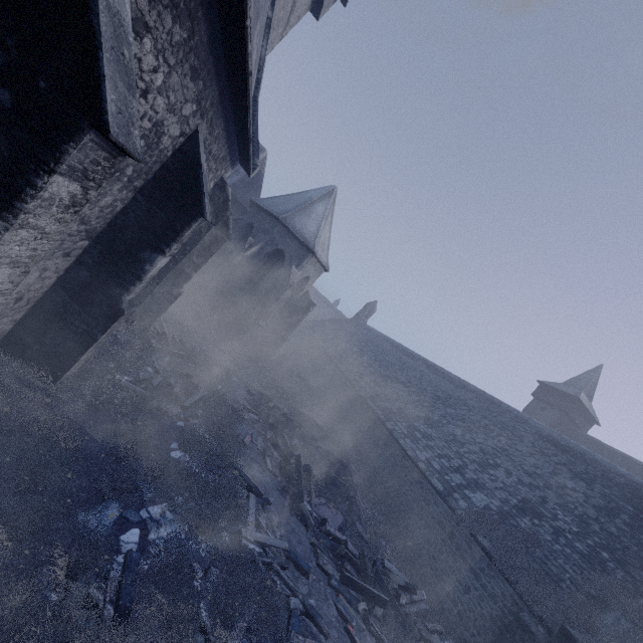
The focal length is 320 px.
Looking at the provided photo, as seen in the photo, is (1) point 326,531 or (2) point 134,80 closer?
(2) point 134,80

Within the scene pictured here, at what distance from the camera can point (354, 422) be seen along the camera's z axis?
21.7 m

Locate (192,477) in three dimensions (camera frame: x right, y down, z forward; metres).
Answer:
(-2.85, 3.45, 7.11)

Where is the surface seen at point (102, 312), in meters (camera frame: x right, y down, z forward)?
(-4.30, -0.17, 6.33)

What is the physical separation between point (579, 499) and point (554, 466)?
2156mm

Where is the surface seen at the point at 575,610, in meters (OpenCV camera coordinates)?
(6.64, 7.56, 8.41)

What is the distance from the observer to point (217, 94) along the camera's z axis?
5.78 meters

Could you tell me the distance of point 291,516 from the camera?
9.38 metres

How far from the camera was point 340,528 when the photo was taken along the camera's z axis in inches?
408

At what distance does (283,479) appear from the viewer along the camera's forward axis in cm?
1076

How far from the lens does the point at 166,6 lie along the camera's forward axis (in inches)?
132

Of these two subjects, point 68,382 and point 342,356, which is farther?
point 342,356

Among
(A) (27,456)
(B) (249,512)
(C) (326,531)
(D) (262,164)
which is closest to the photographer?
(A) (27,456)

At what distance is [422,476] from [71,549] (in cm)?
1383

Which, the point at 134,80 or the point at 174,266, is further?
the point at 174,266

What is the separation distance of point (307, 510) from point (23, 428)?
7523 millimetres

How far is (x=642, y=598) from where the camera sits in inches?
360

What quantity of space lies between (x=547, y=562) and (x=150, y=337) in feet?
49.5

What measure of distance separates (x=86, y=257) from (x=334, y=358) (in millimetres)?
26435

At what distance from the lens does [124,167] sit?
502 cm

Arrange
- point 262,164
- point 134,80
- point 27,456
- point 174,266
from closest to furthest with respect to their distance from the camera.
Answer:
point 134,80 → point 27,456 → point 174,266 → point 262,164

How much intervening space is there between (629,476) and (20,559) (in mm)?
20856

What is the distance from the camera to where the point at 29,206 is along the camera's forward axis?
2.24 meters
